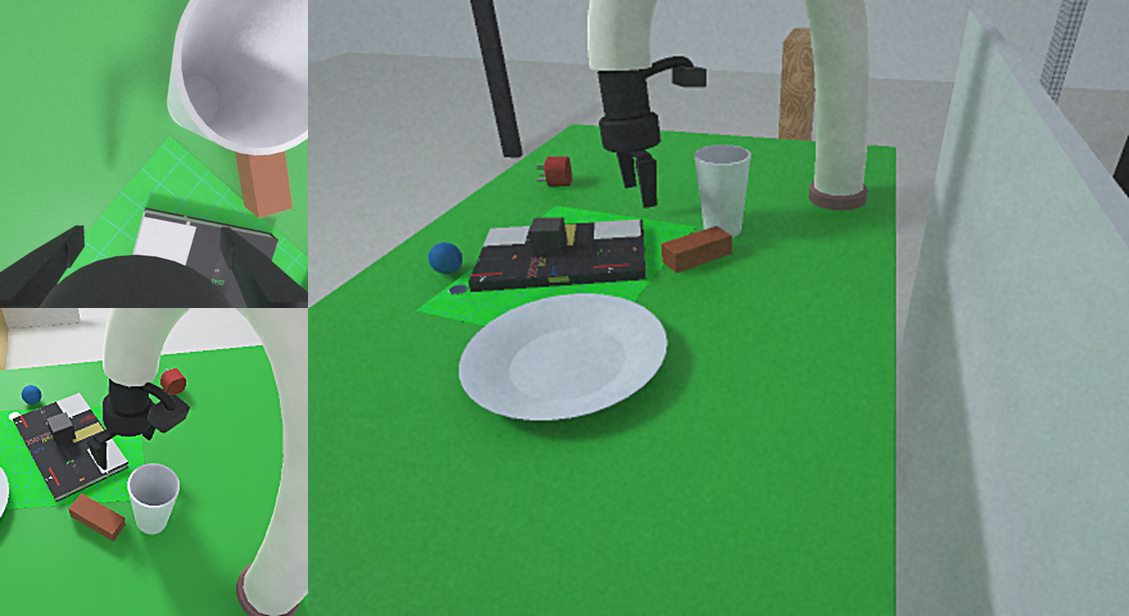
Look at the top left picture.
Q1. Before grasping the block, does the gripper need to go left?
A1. no

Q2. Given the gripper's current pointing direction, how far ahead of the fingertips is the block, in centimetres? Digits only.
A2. 3.7

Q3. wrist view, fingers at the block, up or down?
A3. up

